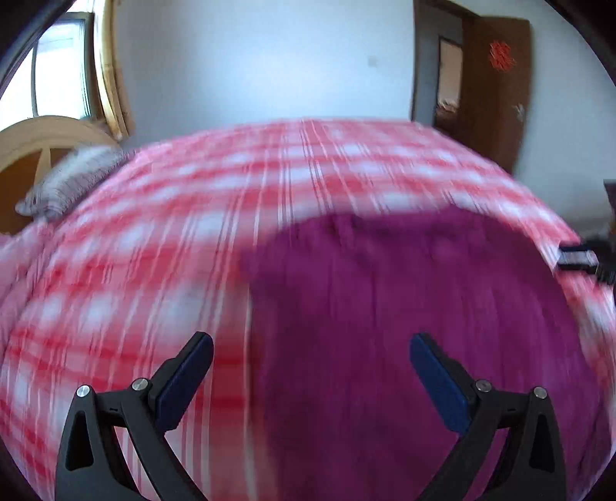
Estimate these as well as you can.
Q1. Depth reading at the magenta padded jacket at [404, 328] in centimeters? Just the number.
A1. 19.1

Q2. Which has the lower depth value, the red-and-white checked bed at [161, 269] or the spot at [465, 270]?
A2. spot at [465, 270]

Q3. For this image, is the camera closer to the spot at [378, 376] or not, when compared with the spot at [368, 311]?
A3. Yep

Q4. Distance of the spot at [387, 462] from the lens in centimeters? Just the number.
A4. 11.6

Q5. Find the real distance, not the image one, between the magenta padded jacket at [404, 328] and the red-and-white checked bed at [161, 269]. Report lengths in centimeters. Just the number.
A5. 30.2

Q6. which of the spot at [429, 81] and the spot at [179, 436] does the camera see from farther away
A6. spot at [429, 81]

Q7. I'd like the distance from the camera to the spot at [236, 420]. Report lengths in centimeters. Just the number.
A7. 15.4

